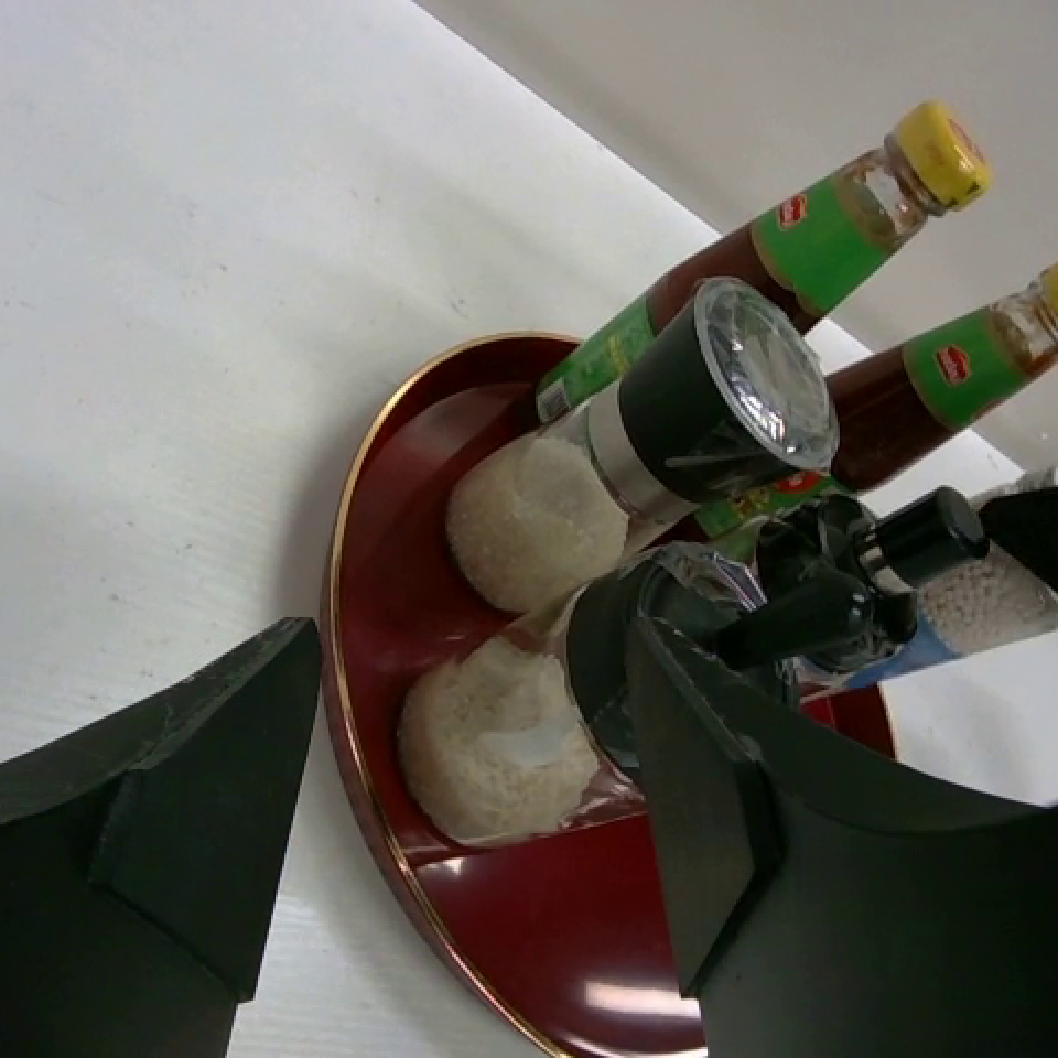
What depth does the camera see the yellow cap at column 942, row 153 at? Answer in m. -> Approximately 0.249 meters.
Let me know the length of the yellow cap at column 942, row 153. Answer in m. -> close to 0.032 meters
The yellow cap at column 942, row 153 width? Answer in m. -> Somewhere near 0.019 meters.
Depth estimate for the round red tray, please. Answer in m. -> I'd estimate 0.283 meters.
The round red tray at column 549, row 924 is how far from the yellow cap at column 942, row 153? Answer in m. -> They're about 0.268 meters apart.
